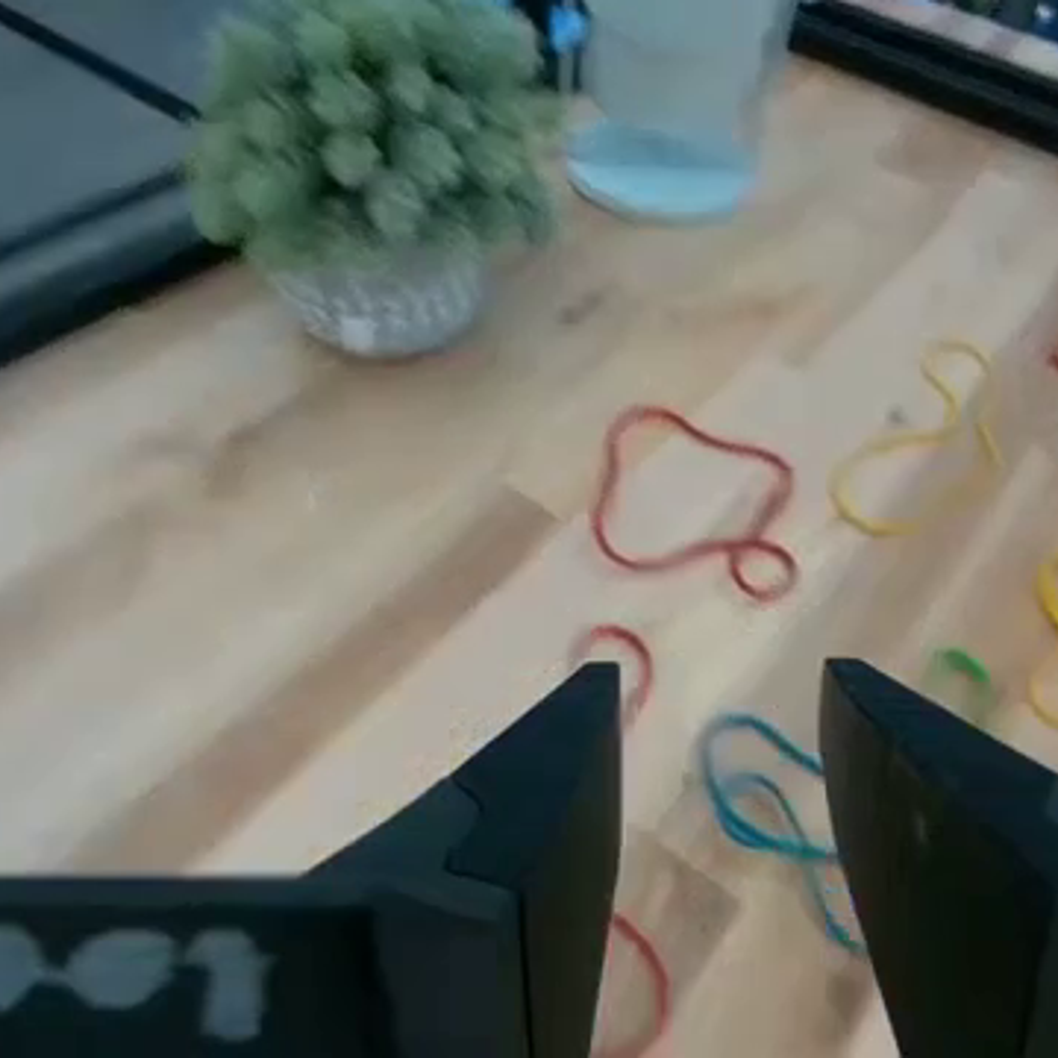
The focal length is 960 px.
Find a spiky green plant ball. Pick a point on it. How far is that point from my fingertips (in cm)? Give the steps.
Where the fingertips would meet: pixel (732, 705), depth ≈ 11.0 cm
Spiky green plant ball: pixel (380, 116), depth ≈ 33.6 cm
Ahead = object depth - fingertip depth = 33.6 - 11.0 = 22.6 cm
Right of the fingertips ≈ -10.3 cm
Down from the fingertips ≈ -16.9 cm
Distance = sqrt(ahead^2 + right^2 + down^2) = sqrt(22.6^2 + (-10.3)^2 + (-16.9)^2) = 30.0 cm
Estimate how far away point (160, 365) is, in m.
0.40
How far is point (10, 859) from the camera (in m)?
0.27
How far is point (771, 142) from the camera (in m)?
0.60
